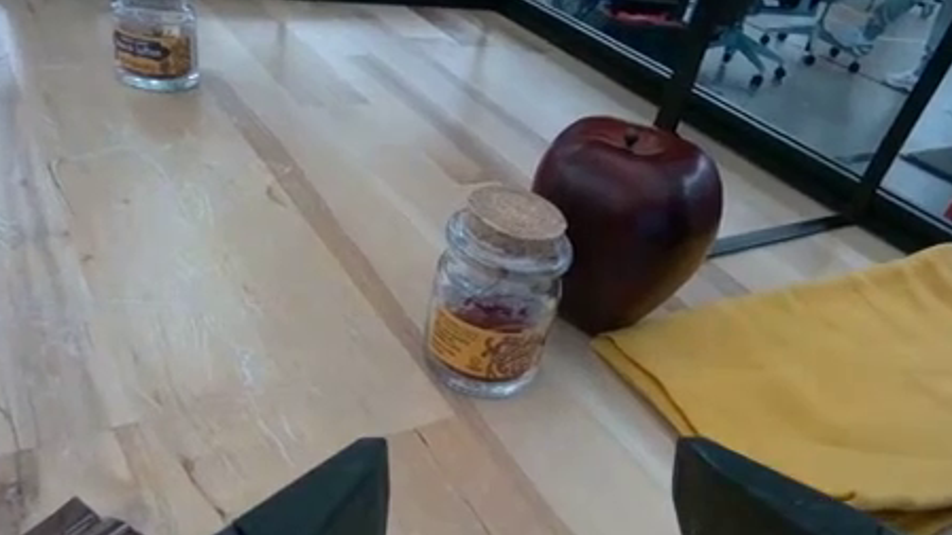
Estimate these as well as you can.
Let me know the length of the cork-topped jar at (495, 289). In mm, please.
66 mm
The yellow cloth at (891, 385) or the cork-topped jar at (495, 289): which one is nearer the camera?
The cork-topped jar
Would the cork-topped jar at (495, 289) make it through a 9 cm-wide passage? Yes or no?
Yes
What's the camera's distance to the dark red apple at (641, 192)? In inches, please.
8.8 in
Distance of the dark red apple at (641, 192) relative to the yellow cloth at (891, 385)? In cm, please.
13.7 cm
